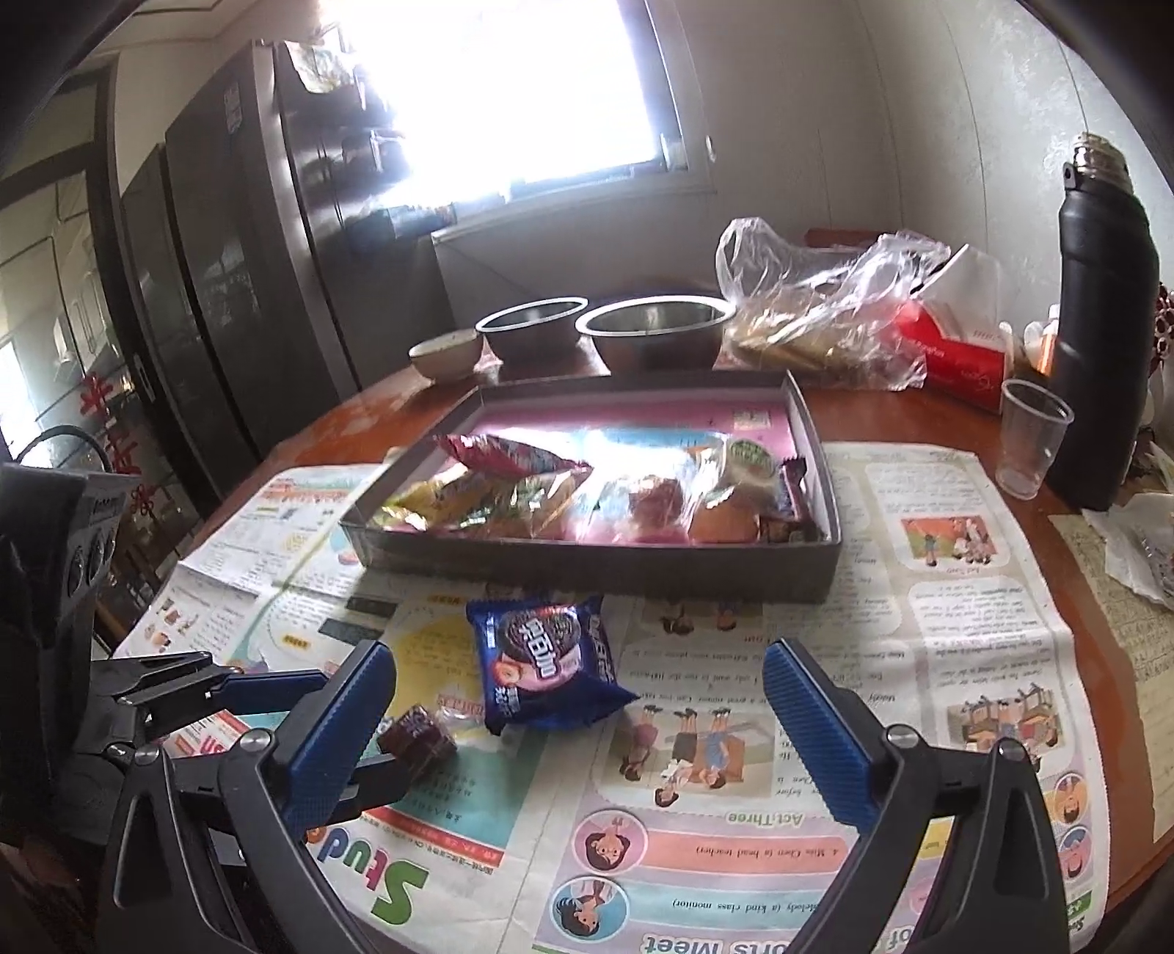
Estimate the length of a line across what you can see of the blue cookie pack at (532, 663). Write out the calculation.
Actual span: about 5.8 cm
Edge pixels: (481, 672), (609, 650)
Apparent span = sqrt((609 - 481)^2 + (672 - 650)^2) = 130 px
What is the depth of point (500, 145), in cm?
111.0
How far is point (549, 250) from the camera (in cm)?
125.4
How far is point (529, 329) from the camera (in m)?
0.558
